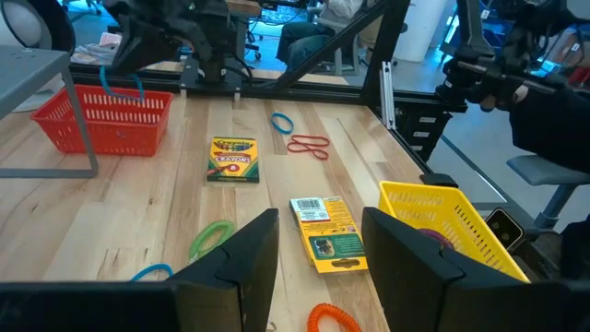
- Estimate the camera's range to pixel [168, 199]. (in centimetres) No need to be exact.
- 37 centimetres, roughly.
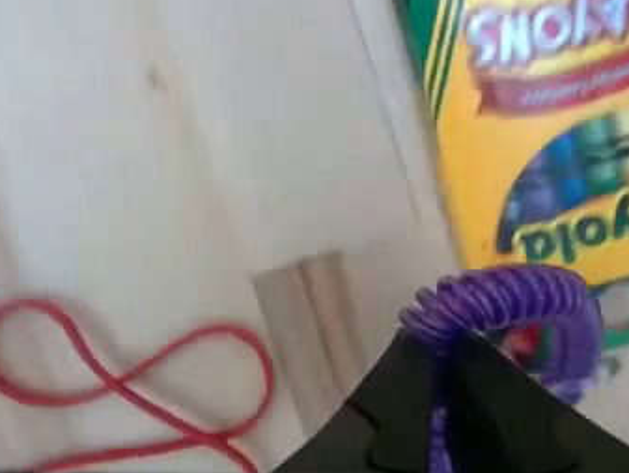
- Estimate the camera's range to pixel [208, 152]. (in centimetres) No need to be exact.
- 15 centimetres, roughly.
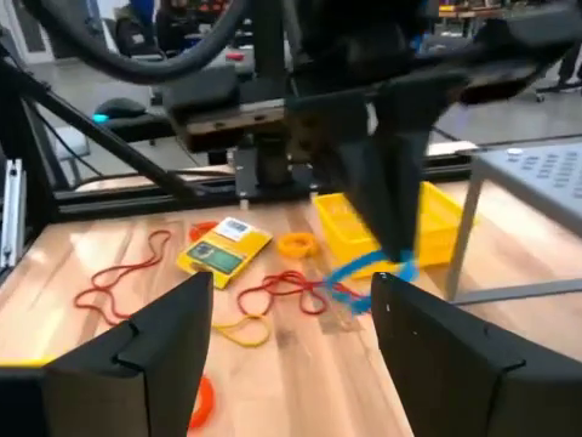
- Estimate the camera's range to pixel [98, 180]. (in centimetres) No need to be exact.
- 70 centimetres, roughly.
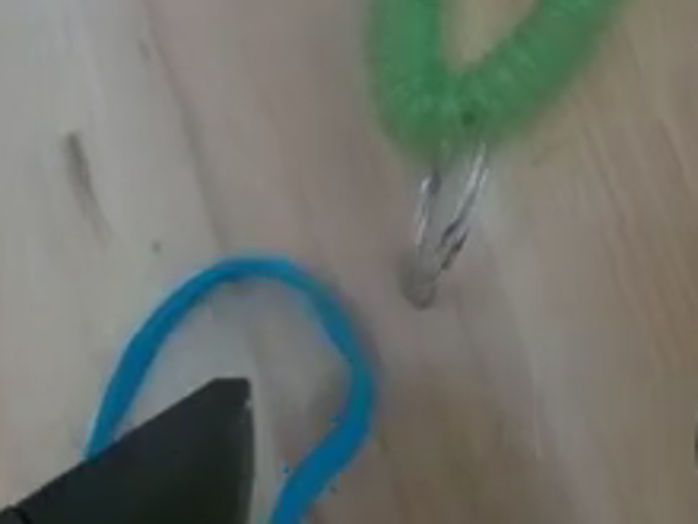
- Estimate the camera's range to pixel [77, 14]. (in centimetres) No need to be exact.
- 14 centimetres, roughly.
